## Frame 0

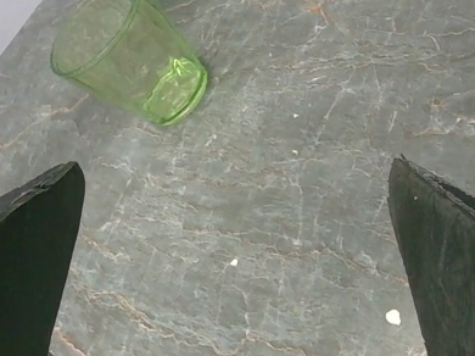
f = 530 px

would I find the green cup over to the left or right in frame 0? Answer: Left
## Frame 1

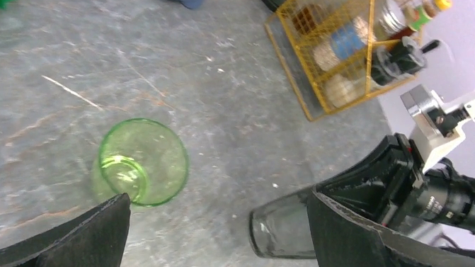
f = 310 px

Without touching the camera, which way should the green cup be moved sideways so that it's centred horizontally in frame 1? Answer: Right
